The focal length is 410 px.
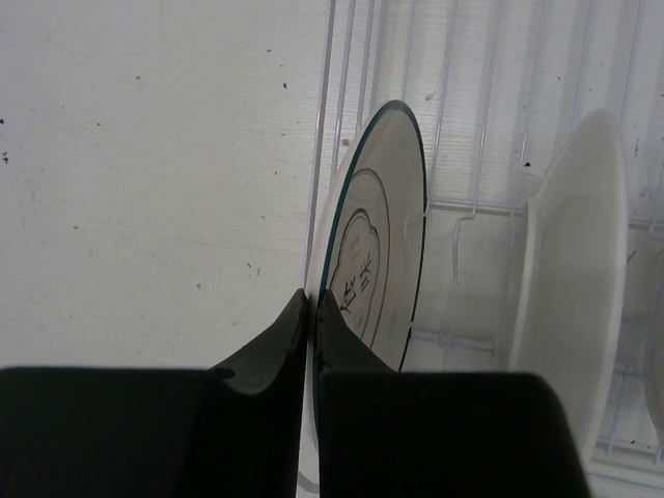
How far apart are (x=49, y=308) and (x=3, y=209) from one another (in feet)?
0.38

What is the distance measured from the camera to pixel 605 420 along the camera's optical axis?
12.33 inches

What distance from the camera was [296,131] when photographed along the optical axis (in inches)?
13.73

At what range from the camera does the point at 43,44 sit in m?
0.40

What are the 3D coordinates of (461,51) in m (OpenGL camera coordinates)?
(0.101, 0.159, -0.315)

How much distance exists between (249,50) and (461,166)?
207mm

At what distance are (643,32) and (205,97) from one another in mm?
345

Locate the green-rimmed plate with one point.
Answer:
[379, 240]

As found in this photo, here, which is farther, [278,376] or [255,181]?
[255,181]

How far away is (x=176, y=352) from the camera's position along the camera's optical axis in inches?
15.43

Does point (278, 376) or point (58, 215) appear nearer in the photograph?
point (278, 376)

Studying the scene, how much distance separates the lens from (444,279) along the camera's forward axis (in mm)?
332

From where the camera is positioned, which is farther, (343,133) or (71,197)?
(71,197)

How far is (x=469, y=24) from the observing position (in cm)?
31.2

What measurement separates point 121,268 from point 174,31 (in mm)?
228

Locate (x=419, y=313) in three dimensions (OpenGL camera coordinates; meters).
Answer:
(0.073, -0.049, -0.339)

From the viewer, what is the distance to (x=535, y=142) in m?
0.31

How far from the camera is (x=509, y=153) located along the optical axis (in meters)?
0.31
